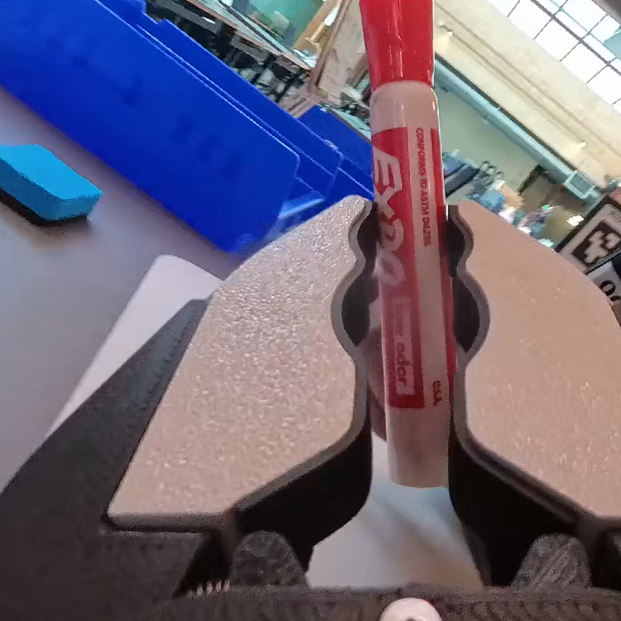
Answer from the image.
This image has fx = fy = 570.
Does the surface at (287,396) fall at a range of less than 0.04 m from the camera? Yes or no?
no

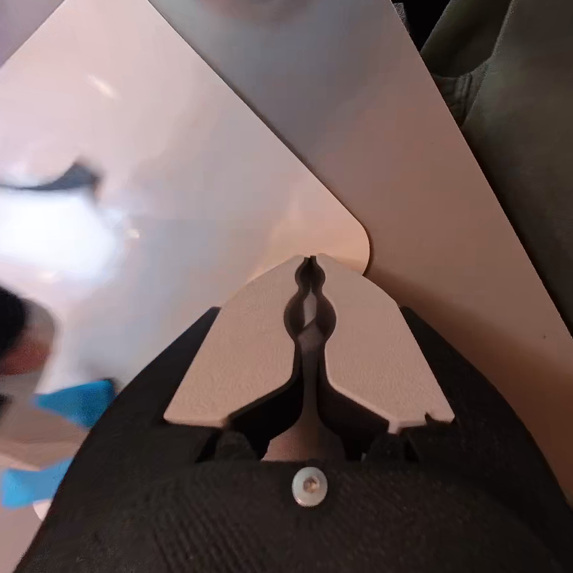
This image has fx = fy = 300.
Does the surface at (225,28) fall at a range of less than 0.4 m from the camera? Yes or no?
yes

